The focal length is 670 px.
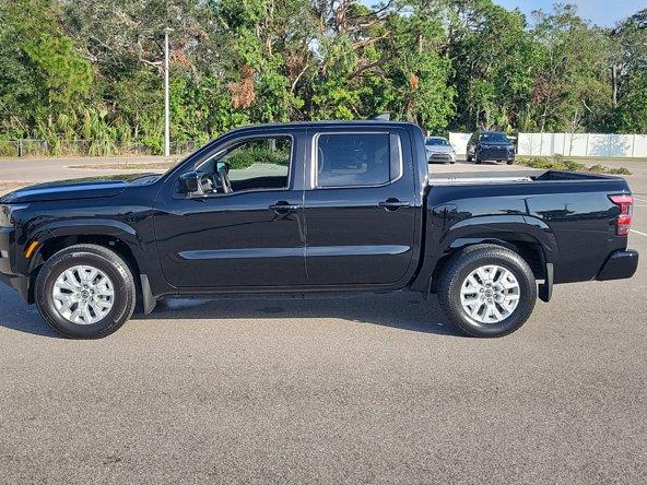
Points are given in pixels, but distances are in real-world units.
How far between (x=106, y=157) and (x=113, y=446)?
39.2 m

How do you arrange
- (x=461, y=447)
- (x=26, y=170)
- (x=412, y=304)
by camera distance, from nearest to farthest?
1. (x=461, y=447)
2. (x=412, y=304)
3. (x=26, y=170)

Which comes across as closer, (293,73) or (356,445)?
(356,445)

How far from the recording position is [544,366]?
525cm

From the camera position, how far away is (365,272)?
595 centimetres

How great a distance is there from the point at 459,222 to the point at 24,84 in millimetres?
42163

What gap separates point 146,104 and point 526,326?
42.6 m

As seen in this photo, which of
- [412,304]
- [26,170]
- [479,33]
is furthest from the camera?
[479,33]

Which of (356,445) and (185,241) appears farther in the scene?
(185,241)

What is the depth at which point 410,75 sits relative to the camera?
4440 cm

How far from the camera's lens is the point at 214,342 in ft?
19.0

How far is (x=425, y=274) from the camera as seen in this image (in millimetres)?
6035

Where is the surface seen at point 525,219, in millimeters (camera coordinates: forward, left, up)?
(5901, -1775, 207)

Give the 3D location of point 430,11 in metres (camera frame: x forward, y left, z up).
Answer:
(43.43, -6.92, 15.02)

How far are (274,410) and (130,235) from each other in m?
2.27

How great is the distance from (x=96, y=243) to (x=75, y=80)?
3899 cm

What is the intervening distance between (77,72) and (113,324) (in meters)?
39.7

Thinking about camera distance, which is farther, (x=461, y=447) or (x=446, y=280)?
(x=446, y=280)

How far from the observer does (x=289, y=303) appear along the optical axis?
7138 mm

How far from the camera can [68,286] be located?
5782 mm

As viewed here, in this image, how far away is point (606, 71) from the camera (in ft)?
233

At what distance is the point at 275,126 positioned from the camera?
603cm

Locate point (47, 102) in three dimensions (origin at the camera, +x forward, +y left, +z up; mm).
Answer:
(42744, 17791, 9054)
